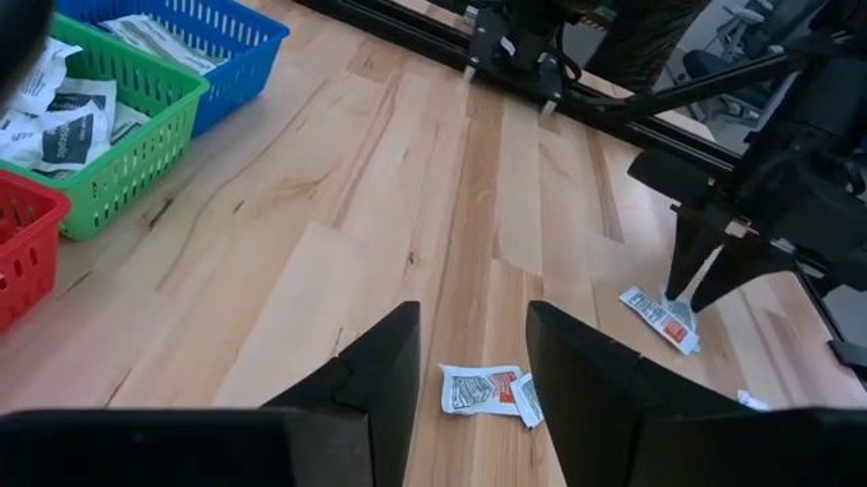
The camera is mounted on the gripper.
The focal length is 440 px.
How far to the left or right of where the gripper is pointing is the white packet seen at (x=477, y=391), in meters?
right: 0.013 meters
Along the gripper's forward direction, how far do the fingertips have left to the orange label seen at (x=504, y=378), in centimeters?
12.6 centimeters
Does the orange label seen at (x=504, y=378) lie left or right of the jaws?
right
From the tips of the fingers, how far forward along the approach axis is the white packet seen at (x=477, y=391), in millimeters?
112 millimeters
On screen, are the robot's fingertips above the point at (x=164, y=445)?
yes
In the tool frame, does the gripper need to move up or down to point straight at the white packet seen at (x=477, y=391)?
down
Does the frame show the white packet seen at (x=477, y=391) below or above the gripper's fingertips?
below
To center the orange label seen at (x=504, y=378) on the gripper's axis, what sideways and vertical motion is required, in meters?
right: 0.031 meters; down: 0.109 meters
